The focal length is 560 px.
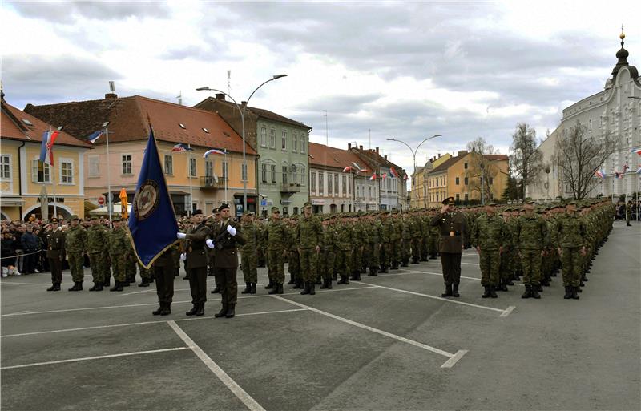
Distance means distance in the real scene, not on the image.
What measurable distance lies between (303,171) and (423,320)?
174 ft

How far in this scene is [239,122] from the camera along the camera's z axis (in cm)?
5344

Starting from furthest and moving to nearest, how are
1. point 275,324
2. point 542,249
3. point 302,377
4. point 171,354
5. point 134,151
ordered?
point 134,151, point 542,249, point 275,324, point 171,354, point 302,377

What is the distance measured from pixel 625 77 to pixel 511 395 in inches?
3188

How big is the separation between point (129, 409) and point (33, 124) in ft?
114

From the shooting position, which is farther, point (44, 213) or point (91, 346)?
point (44, 213)

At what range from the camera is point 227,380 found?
6020 mm

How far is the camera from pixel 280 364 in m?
6.64

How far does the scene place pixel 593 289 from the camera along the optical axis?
1271 cm

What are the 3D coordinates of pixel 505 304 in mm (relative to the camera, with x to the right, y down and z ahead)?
(3583, 1904, 10820)

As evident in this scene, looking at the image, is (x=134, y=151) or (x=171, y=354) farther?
(x=134, y=151)

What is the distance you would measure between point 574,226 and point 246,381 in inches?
329

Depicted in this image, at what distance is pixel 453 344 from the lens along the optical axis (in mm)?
7582

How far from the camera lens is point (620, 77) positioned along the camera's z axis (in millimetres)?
74812

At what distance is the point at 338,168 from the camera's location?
70500mm

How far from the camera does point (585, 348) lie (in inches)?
285

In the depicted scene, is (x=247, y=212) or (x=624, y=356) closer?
(x=624, y=356)

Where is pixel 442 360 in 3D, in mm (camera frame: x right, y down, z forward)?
(1468, 1868, 6730)

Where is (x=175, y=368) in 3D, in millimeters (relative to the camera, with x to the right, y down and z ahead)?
(-1685, 1905, 6527)

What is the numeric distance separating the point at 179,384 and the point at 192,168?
4141cm

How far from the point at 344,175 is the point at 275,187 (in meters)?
17.3

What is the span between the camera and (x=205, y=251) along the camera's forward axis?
10.3m

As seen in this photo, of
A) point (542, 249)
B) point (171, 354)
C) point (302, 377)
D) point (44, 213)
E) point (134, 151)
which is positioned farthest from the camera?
point (134, 151)
